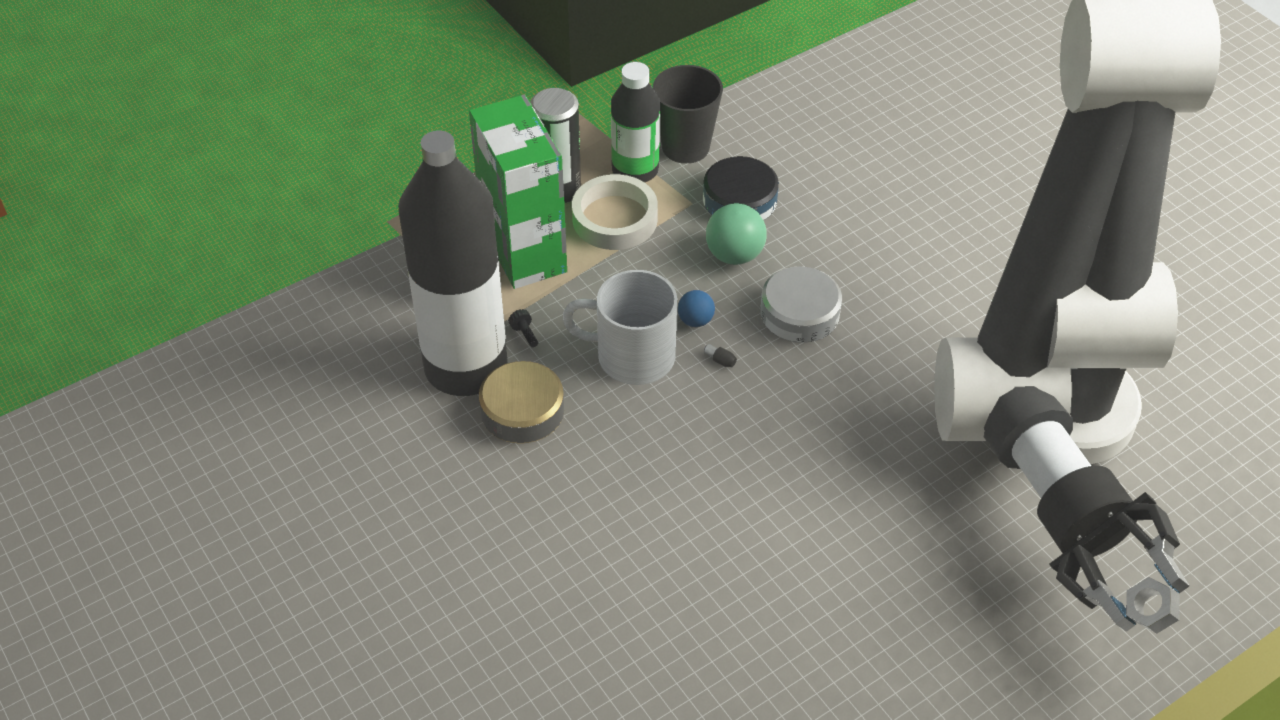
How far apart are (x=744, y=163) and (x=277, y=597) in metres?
0.717

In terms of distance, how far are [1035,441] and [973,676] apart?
0.727ft

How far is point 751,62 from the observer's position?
312.7 cm

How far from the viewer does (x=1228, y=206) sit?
180.9 cm

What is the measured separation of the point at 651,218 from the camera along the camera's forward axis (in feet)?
5.771

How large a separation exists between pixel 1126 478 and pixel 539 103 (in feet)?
2.385

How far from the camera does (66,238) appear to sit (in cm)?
281.1

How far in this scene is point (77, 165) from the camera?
2.931 meters

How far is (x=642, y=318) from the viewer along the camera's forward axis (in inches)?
65.97

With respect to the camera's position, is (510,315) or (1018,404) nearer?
(1018,404)

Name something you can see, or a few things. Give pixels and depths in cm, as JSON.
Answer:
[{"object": "bolt", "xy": [522, 324], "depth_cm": 166.9}]

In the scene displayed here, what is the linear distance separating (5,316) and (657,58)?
1309 mm

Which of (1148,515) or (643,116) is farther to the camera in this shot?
(643,116)

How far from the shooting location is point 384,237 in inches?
110.83

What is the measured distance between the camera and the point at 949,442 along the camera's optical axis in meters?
1.591

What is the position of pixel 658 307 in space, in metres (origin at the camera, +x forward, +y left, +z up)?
(1.652, -0.019, 0.055)

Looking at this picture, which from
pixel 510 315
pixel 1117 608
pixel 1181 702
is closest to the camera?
pixel 1181 702

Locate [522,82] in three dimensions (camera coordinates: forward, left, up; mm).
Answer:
(3086, 229, 542)
